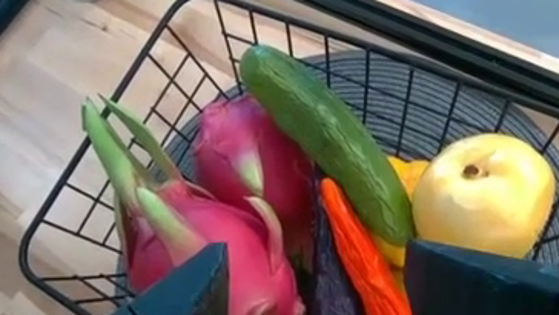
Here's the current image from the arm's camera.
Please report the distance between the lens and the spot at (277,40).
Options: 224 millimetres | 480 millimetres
480 millimetres
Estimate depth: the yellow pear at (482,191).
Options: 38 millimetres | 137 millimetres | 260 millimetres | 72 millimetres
260 millimetres
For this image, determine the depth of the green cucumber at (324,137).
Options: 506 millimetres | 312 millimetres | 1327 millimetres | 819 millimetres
312 millimetres
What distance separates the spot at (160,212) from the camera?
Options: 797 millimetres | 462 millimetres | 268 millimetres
268 millimetres
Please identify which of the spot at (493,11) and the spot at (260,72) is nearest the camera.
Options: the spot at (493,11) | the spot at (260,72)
the spot at (260,72)
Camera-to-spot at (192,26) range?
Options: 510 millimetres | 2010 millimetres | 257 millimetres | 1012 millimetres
510 millimetres
